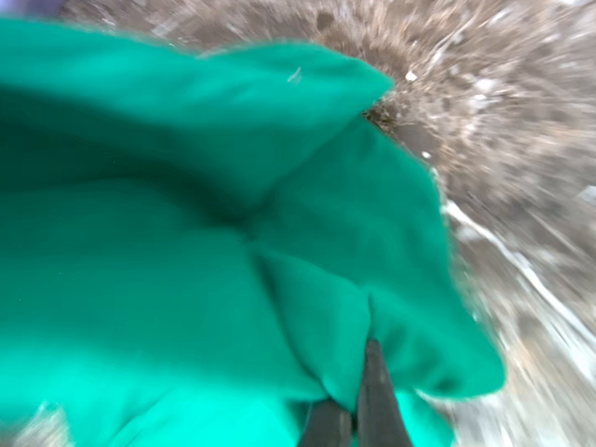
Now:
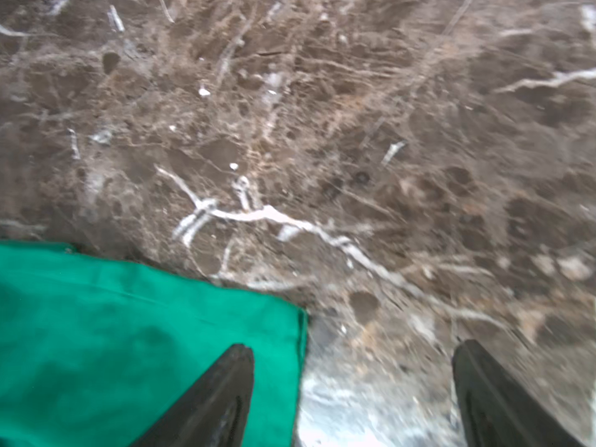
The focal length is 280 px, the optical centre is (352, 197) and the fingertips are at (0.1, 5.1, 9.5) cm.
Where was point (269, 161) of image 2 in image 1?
[462, 162]
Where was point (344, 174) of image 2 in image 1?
[537, 199]
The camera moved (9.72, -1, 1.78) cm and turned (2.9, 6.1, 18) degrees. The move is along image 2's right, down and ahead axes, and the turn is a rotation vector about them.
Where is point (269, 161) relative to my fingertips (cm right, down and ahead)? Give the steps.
Match in image 1: (462, 162)
Lens distortion: small
With the camera's turn undone = (462, 162) rotated by (-2.9, -6.1, -18) degrees = (415, 151)
Parallax in x = 415 − 269 = 146 px
Pixels from centre = 415 − 352 = 63 px
Depth = (focal length × move right − pixels from centre × move ahead) ÷ parallax = (280 × 9.72 − 63 × 1.78) ÷ 146 = (2721.6 − 112.14) ÷ 146 = 2609.46 ÷ 146 = 17.9 cm
Right of the camera ≈ -5.3 cm
Down from the camera ≈ -2.1 cm
Offset = (right, down, depth) − fingertips = (-5.3, -2.1, 17.9) − (0.1, 5.1, 9.5) = (-5.4, -7.2, 8.4) cm
Would the fingertips close on that exact spot? no
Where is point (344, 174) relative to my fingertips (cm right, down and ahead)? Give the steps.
Match in image 1: (537, 199)
Lens distortion: small
With the camera's turn undone = (537, 199) rotated by (-2.9, -6.1, -18) degrees = (491, 163)
Parallax in x = 491 − 344 = 147 px
Pixels from centre = 491 − 352 = 139 px
Depth = (focal length × move right − pixels from centre × move ahead) ÷ parallax = (280 × 9.72 − 139 × 1.78) ÷ 147 = (2721.6 − 247.42) ÷ 147 = 2474.18 ÷ 147 = 16.8 cm
Right of the camera ≈ -0.5 cm
Down from the camera ≈ -1.2 cm
Offset = (right, down, depth) − fingertips = (-0.5, -1.2, 16.8) − (0.1, 5.1, 9.5) = (-0.6, -6.3, 7.3) cm
Would the fingertips close on that exact spot? no
